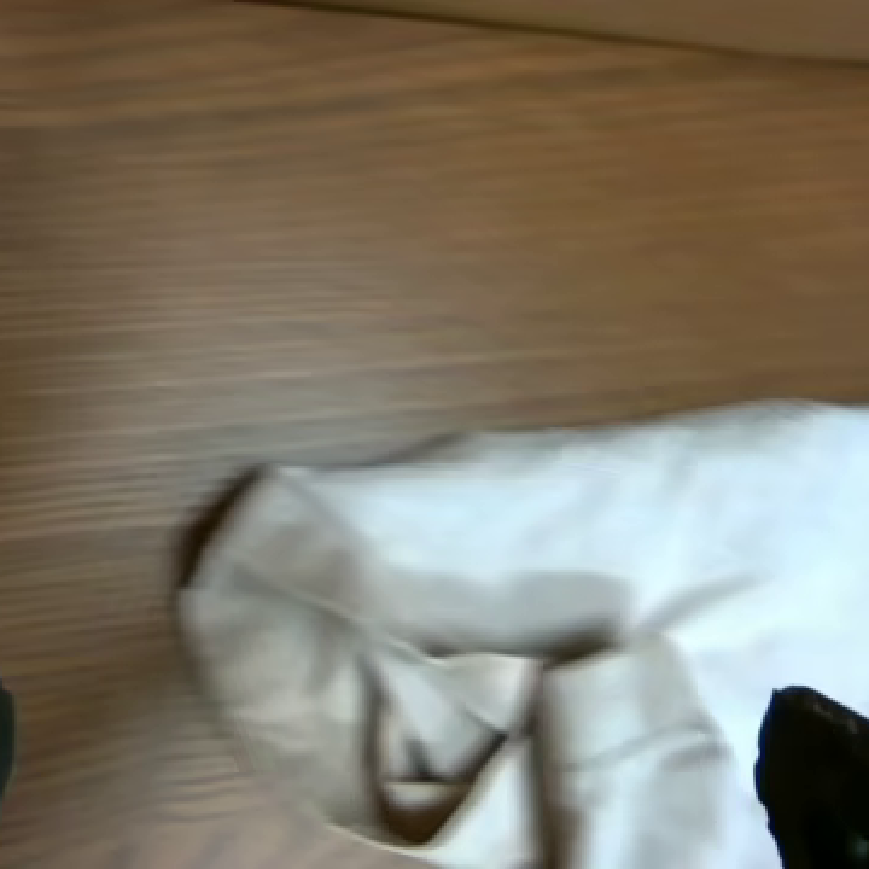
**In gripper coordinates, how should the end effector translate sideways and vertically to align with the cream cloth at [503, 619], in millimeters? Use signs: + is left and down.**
[-39, 102]

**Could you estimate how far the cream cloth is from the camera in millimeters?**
268

